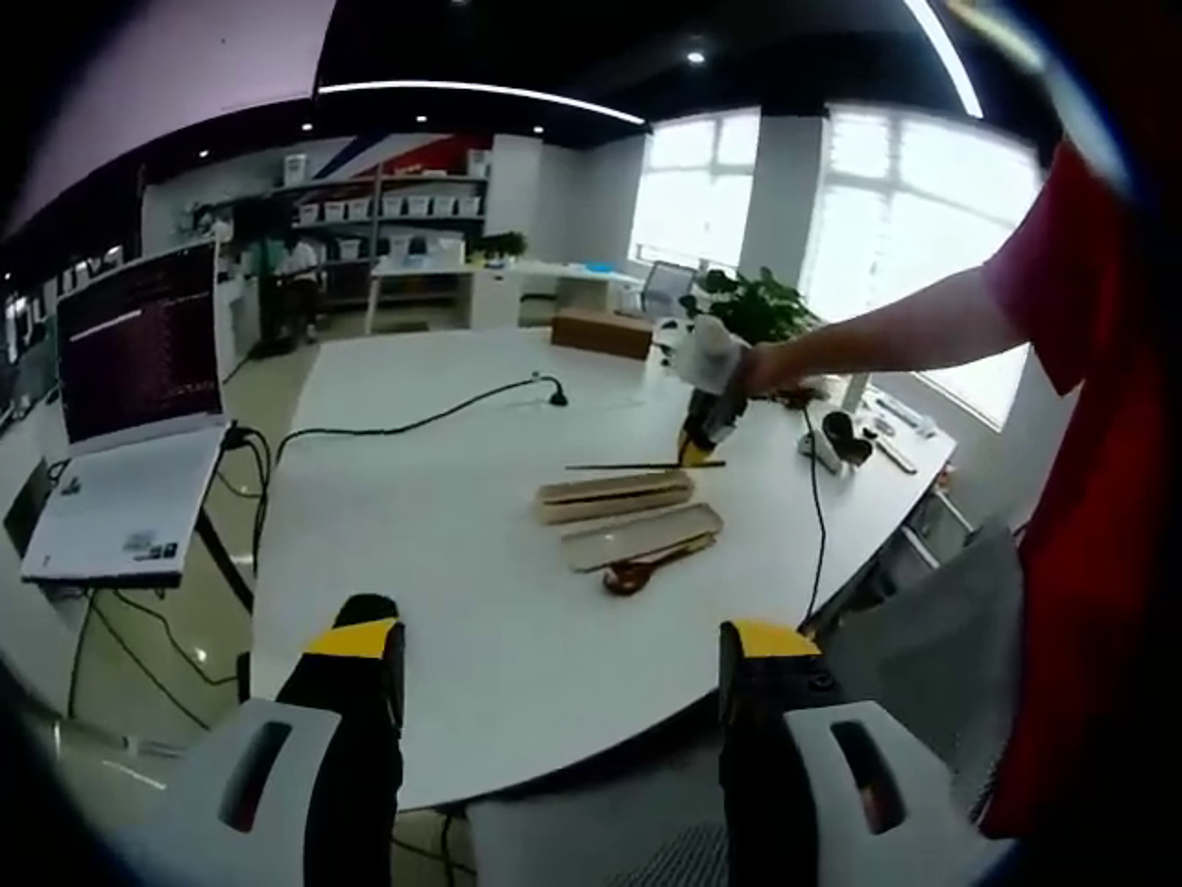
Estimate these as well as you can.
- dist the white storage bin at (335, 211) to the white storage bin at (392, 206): 0.906 m.
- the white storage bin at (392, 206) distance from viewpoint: 4.417 m.
